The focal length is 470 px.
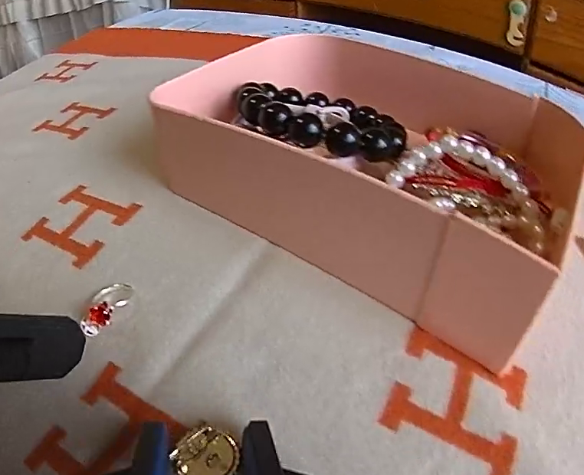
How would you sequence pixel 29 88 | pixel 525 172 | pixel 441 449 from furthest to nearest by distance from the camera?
pixel 29 88
pixel 525 172
pixel 441 449

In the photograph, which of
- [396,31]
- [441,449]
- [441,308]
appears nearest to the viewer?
[441,449]

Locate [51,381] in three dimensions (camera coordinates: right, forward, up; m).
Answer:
(-0.079, 0.135, -0.047)

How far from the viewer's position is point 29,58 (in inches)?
51.84

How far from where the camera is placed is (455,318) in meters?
0.145

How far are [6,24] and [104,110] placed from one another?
143.1cm

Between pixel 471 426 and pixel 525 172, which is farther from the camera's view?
pixel 525 172

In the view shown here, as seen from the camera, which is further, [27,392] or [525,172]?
[525,172]

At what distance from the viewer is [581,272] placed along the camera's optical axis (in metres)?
0.183

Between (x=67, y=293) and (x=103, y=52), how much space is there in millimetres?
309

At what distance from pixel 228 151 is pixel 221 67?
2.99 inches

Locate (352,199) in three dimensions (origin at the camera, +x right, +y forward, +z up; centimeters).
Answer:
(2.0, 14.9, 1.2)

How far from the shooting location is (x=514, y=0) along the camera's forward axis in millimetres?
716

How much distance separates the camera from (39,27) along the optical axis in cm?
124.3

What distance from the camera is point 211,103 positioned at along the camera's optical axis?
0.756 feet

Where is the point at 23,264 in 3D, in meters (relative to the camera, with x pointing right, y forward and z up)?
(-0.115, 0.178, -0.009)

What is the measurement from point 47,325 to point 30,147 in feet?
0.630

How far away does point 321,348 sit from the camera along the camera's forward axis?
15.0 cm

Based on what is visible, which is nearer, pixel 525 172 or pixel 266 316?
pixel 266 316

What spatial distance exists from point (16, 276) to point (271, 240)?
0.358ft

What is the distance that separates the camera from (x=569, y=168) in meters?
0.187

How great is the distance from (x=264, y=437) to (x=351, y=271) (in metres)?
0.077

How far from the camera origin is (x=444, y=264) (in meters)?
0.138
